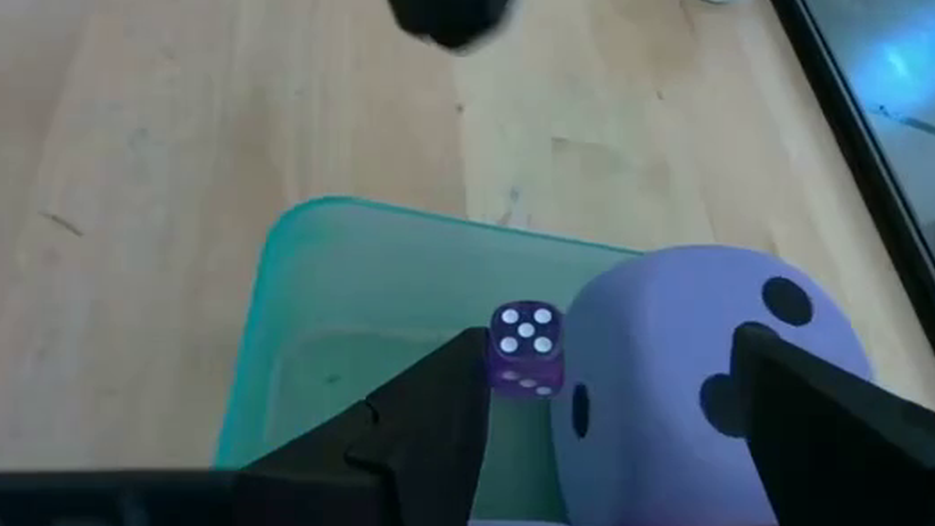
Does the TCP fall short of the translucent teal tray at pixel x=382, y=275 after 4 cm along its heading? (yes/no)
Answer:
Yes
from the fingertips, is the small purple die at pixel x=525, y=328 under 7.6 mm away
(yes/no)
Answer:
No
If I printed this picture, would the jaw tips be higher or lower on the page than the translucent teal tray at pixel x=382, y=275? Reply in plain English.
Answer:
The jaw tips are lower in the picture.
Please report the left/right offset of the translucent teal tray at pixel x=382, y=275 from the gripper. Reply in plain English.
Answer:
Lining my fingers up with the translucent teal tray at pixel x=382, y=275 takes a sideways move of 7.1 cm left.
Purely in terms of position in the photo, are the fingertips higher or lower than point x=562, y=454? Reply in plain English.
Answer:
The fingertips are higher in the photo.
